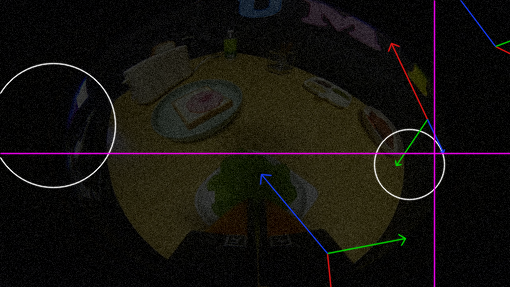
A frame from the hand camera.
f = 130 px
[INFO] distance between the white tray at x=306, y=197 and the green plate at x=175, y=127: 275 mm
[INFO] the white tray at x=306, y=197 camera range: 167 mm
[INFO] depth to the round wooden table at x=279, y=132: 241 mm
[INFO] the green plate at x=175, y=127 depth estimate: 221 mm
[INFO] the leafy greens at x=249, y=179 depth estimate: 161 mm
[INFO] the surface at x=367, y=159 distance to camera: 220 mm
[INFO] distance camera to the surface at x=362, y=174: 199 mm
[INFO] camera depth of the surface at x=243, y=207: 122 mm
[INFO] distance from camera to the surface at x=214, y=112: 236 mm
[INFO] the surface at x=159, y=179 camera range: 171 mm
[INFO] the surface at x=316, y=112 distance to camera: 284 mm
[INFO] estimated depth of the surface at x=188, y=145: 211 mm
